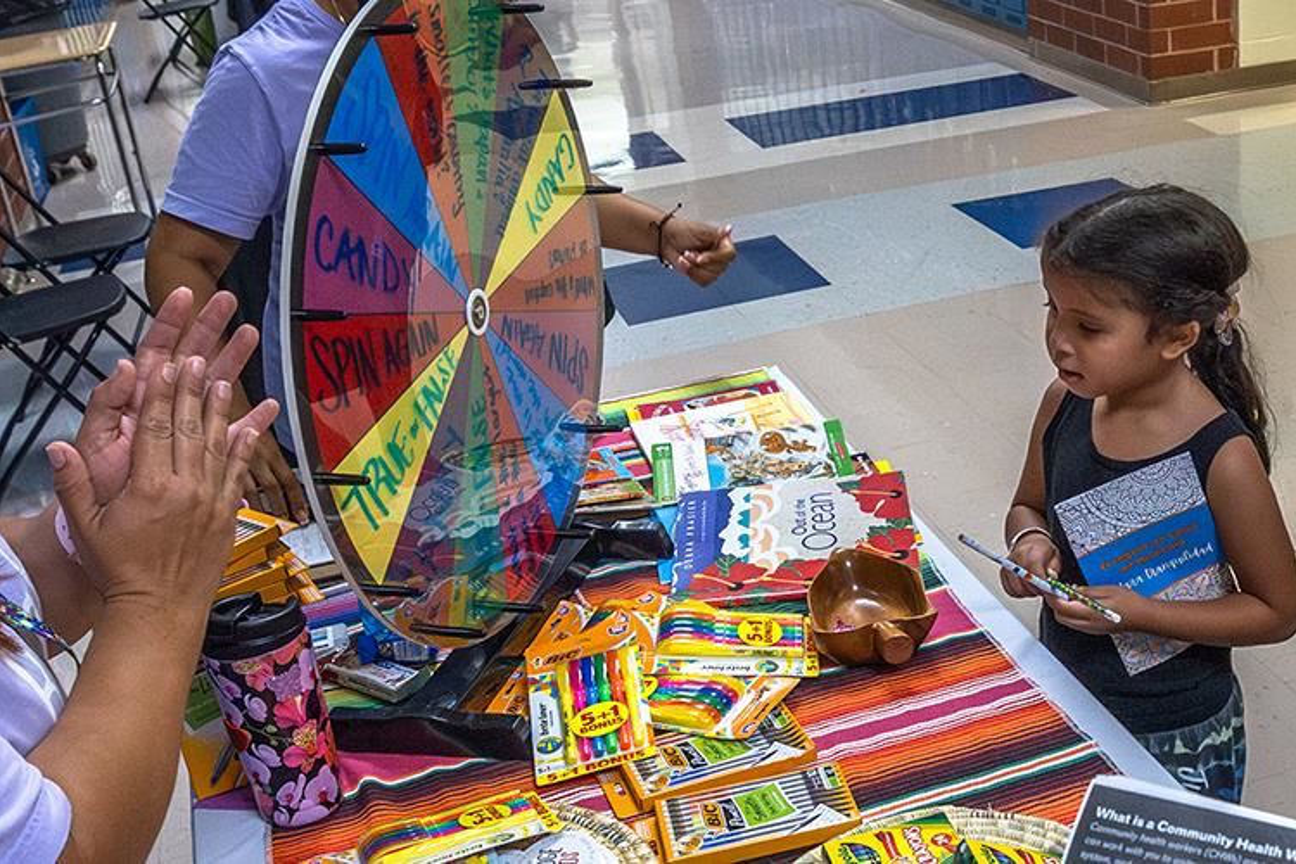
Prompt: Hey, how wide's the blue booklet in m?
Response: 0.18 meters

Prompt: What distance is the blue booklet from the camera at in m?
Response: 1.97 meters

